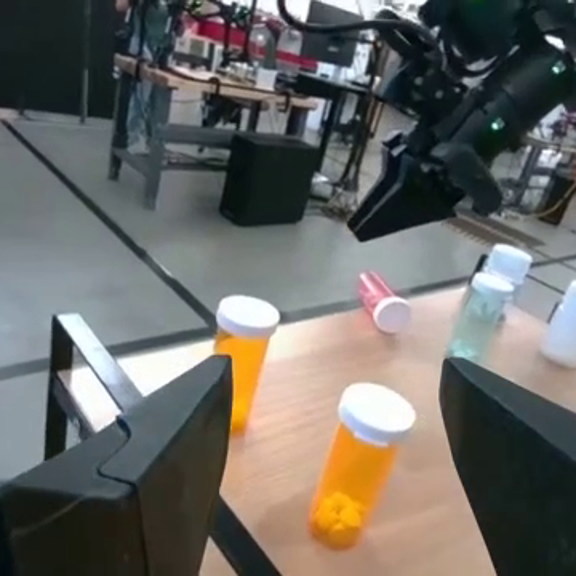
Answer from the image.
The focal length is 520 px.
Input: Which way, up or down in the image, would the small orange bottle at x=376, y=410 have to slide to end up at the pink bottle at x=386, y=306?
[a] down
[b] up
Output: [b] up
Input: Should the pink bottle at x=386, y=306 be moved right or left so that it lands in the horizontal middle of the photo?
[a] right
[b] left
Output: [b] left
Input: Does the pink bottle at x=386, y=306 lie closer to the camera than the small orange bottle at x=376, y=410, or farther from it?
[a] farther
[b] closer
Output: [a] farther
Input: Please say which way the small orange bottle at x=376, y=410 must be moved horizontally for it to be centred in this photo.
[a] right
[b] left
Output: [b] left
Input: Is the small orange bottle at x=376, y=410 less than 43 mm wide from edge to edge?
[a] No
[b] Yes
Output: [b] Yes
